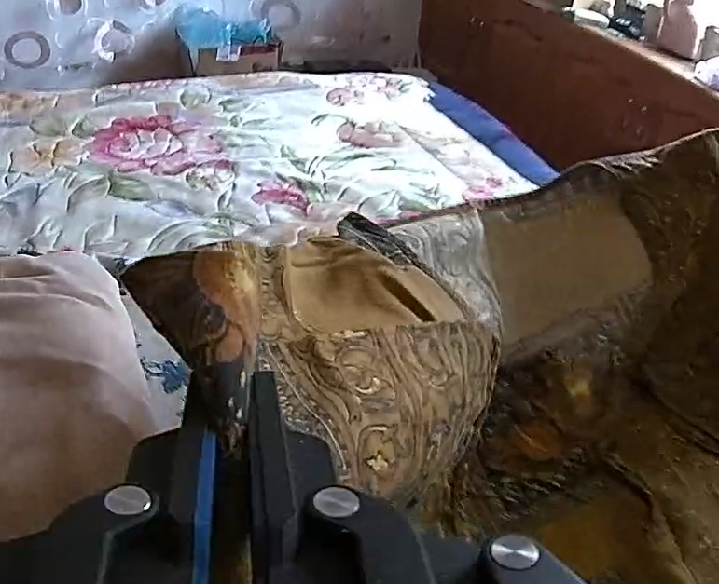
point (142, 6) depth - 166cm
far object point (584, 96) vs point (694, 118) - point (584, 96)
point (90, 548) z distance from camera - 6cm
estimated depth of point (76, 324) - 25cm
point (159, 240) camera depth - 77cm
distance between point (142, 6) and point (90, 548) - 200cm
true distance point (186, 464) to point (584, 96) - 180cm
